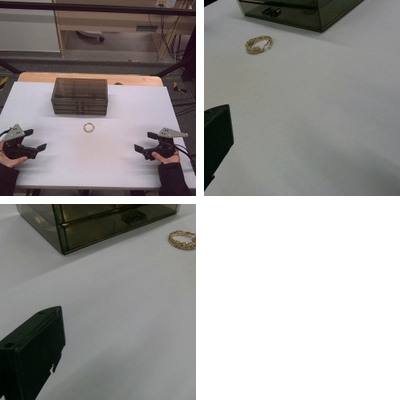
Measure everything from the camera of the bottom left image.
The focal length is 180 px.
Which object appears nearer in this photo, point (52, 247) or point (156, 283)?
point (156, 283)

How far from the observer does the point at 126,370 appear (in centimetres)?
13.0

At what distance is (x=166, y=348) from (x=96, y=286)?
3.63 inches

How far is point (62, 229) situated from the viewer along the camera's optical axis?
0.657 feet

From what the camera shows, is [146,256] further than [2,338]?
Yes

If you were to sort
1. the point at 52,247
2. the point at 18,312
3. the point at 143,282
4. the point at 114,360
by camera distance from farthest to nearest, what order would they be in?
the point at 52,247
the point at 143,282
the point at 18,312
the point at 114,360

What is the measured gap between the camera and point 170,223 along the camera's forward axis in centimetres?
28.5

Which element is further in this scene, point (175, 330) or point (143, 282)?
point (143, 282)

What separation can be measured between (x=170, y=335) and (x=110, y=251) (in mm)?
135

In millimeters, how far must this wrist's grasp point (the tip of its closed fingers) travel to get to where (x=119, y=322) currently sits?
49

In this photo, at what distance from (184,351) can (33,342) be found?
4.67 inches

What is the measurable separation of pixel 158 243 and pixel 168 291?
0.096 metres

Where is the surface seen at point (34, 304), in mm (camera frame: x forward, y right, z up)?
(175, -57, -3)

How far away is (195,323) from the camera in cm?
15.3

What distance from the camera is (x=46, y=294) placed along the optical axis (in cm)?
18.3

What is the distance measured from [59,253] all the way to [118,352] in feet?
0.481

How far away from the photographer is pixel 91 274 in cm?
20.1

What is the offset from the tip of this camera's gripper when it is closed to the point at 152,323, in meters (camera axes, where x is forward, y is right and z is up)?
(0.045, 0.022, -0.012)

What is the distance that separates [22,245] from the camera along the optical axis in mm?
239

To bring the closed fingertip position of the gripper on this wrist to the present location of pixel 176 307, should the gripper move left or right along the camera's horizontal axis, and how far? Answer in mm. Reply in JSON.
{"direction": "right", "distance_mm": 51}

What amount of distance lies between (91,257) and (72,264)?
2.6cm

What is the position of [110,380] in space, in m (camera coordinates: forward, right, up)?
(0.126, 0.009, -0.056)

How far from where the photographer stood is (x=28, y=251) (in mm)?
230

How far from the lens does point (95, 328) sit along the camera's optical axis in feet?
0.509

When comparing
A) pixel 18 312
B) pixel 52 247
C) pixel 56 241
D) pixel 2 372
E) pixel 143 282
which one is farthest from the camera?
pixel 52 247

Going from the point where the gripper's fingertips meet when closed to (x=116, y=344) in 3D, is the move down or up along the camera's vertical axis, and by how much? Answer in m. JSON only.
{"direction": "down", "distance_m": 0.027}

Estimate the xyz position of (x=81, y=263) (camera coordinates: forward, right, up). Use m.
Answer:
(0.215, -0.019, 0.046)
